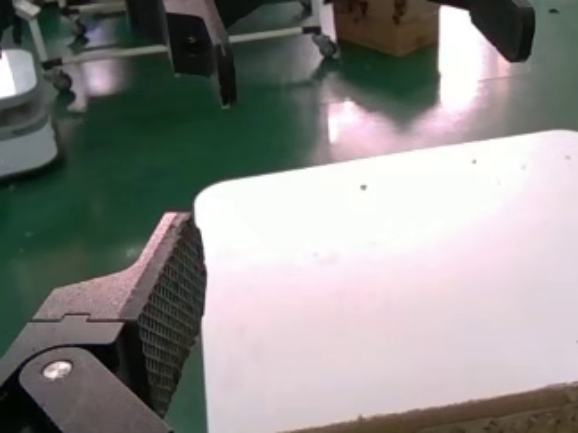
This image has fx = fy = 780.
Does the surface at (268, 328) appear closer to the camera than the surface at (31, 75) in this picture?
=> yep
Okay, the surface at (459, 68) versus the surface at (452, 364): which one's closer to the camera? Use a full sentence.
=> From the camera's viewpoint, the closer of the surface at (459, 68) and the surface at (452, 364) is the surface at (452, 364).
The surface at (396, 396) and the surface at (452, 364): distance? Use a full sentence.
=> The surface at (396, 396) and the surface at (452, 364) are 0.07 m apart.
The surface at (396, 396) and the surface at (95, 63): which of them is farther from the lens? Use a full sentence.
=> Comparing how far the surface at (396, 396) and the surface at (95, 63) are from the camera, the farther is the surface at (95, 63).
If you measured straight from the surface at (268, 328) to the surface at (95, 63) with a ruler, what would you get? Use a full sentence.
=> Going straight from the surface at (268, 328) to the surface at (95, 63) covers 2.55 m.
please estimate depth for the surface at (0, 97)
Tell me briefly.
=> The surface at (0, 97) sits 2.20 m from the camera.
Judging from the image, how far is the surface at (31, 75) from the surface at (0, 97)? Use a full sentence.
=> The surface at (31, 75) and the surface at (0, 97) sit about 0.16 m from each other.
